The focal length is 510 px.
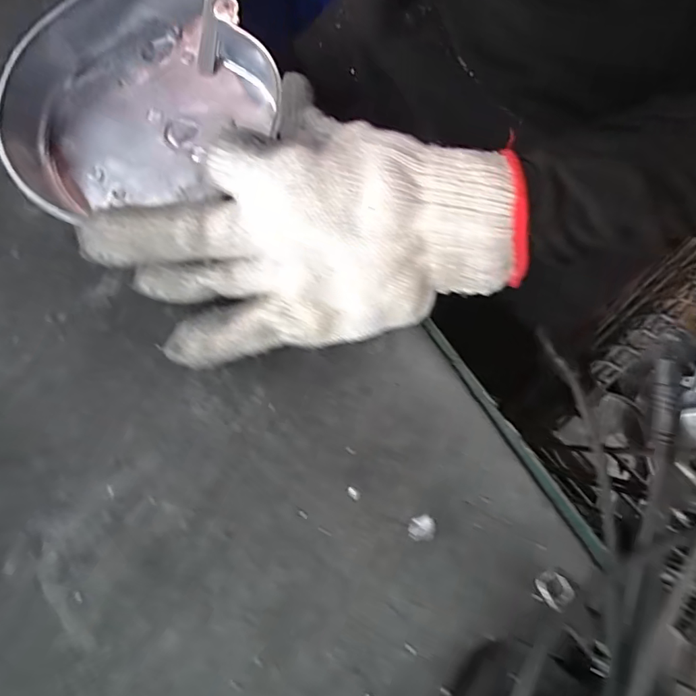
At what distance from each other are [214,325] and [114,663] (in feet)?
0.483

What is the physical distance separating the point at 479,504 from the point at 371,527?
1.94 inches

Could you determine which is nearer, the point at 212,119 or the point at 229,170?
the point at 229,170

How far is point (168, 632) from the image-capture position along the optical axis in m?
0.243

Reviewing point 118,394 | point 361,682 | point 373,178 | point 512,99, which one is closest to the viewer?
point 373,178

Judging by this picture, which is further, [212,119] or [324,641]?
[212,119]

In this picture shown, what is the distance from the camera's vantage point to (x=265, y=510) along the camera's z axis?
246 mm

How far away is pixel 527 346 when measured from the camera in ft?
1.636

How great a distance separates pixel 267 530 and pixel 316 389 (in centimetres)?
6.5

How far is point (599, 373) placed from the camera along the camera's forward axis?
480mm

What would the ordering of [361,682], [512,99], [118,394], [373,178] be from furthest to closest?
[512,99] → [118,394] → [361,682] → [373,178]

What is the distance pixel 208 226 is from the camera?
220 millimetres

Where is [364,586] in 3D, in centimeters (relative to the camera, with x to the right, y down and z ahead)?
(0.9, 10.2, 23.1)

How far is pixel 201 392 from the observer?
0.263m

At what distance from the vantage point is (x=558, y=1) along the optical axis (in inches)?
9.48

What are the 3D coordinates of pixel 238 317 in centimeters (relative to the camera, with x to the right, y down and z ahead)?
(-4.9, -1.5, 24.2)

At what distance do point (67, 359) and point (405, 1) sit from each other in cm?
36.0

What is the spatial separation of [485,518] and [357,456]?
0.210 feet

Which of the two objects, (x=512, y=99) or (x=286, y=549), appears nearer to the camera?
(x=286, y=549)

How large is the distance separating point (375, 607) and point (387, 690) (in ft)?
0.100

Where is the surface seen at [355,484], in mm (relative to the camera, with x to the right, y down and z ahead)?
(5, 61, 242)

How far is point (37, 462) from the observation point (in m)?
0.269

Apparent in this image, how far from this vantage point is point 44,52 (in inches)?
11.29
